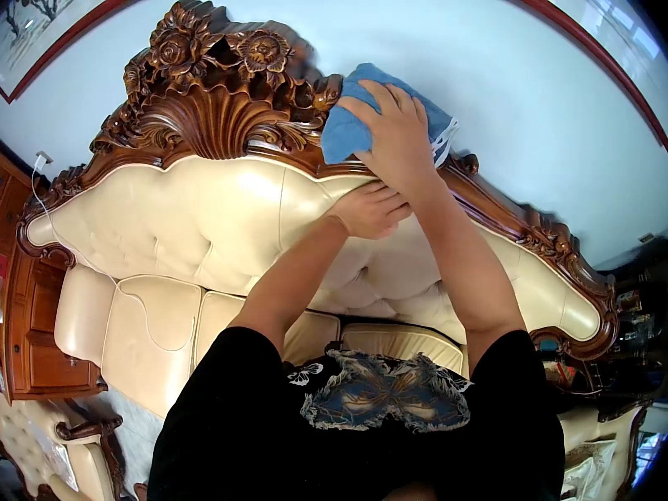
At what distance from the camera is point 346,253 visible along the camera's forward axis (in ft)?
1.670

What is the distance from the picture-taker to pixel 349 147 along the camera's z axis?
31.1 cm

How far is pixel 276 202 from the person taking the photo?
0.466 meters

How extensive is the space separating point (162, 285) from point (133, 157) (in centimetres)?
64.7

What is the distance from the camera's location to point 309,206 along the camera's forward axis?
479mm

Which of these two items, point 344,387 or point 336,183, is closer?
point 344,387

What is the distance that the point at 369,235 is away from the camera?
0.458m

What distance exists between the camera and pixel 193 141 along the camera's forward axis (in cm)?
37.3

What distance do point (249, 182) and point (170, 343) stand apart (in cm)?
82.9

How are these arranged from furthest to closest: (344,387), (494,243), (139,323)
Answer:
(139,323)
(494,243)
(344,387)

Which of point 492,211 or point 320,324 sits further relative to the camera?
point 320,324

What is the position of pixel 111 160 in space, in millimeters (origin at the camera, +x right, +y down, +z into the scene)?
(-613, -250, 474)

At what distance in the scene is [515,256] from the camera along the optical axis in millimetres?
555

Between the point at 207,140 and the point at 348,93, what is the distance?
24.5cm

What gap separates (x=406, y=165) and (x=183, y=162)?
1.435ft

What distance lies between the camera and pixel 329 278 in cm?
59.7

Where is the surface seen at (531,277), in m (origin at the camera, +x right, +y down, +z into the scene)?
(0.551, 0.076, 0.555)

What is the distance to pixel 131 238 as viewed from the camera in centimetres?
62.1

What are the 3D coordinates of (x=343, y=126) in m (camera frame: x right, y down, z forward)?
(0.014, -0.161, 0.306)

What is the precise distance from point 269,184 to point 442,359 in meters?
0.864

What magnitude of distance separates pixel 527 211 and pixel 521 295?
0.230m

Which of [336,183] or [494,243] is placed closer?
[336,183]

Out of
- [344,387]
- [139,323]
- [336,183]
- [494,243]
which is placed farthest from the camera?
[139,323]
